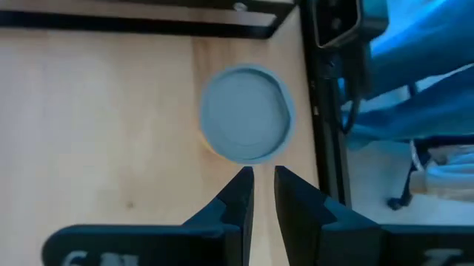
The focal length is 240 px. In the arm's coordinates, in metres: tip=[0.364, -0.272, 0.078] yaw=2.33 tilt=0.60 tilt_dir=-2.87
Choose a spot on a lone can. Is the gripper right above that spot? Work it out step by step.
Lone can: at (246, 113)
Spot straight below the gripper: (223, 177)
Offset right in the picture: about 0.007 m
Offset up in the picture: about 0.040 m
Picture right, in the arm's axes = (cos(yaw), sin(yaw)) = (cos(2.33), sin(2.33)) = (-0.688, 0.725)
Picture up, in the arm's axes = (-sin(yaw), cos(yaw)) = (-0.725, -0.688)
Move = offset right * picture right + offset up * picture up = 0.007 * (-0.688, 0.725) + 0.040 * (-0.725, -0.688) = (-0.034, -0.022) m
Target = tip + move = (0.364, -0.272) + (-0.034, -0.022) = (0.330, -0.294) m
Length of the move = sqrt((-0.034)^2 + (-0.022)^2) = 0.040 m
Lined up (within 0.02 m)? 0.040 >= 0.02, so no
